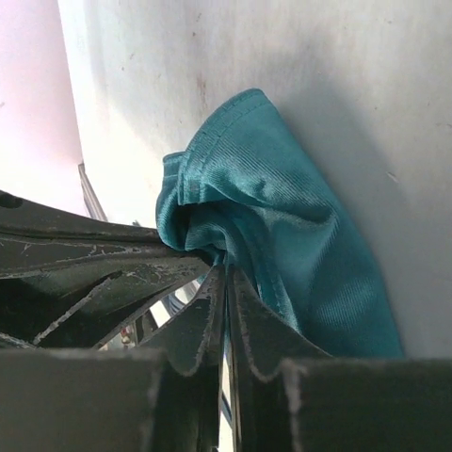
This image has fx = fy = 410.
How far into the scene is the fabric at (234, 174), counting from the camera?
~119 millimetres
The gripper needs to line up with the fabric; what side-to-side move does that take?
right 3 millimetres
